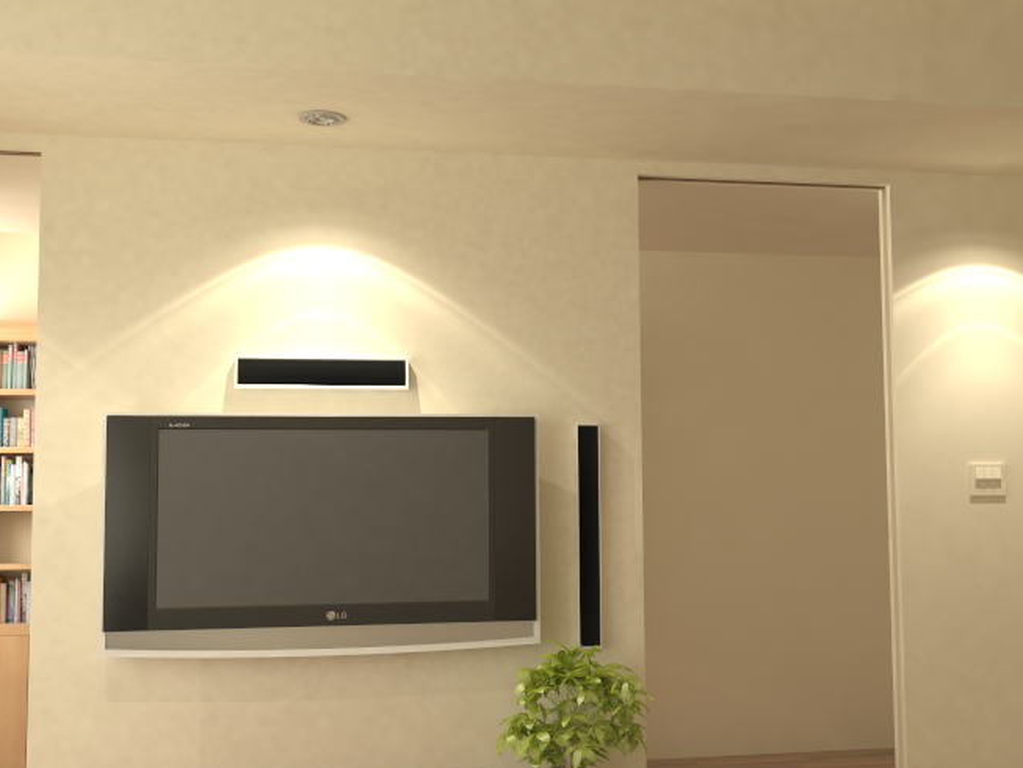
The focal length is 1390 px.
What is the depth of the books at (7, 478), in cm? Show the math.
Endpoints: (7, 458), (4, 504)
True size ≈ 24.4 cm
Size in pixels = √((7 - 4)² + (504 - 458)²) = 46 px
Depth = focal length · true size / size in pixels = 1390 · 24.4 / 46 = 737.3 cm
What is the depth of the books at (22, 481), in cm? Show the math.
Endpoints: (23, 457), (21, 505)
True size ≈ 25.3 cm
Size in pixels = √((23 - 21)² + (505 - 457)²) = 48 px
Depth = focal length · true size / size in pixels = 1390 · 25.3 / 48 = 732.6 cm
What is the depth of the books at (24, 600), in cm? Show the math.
Endpoints: (24, 574), (22, 622)
True size ≈ 25.4 cm
Size in pixels = √((24 - 22)² + (622 - 574)²) = 48 px
Depth = focal length · true size / size in pixels = 1390 · 25.4 / 48 = 735.5 cm
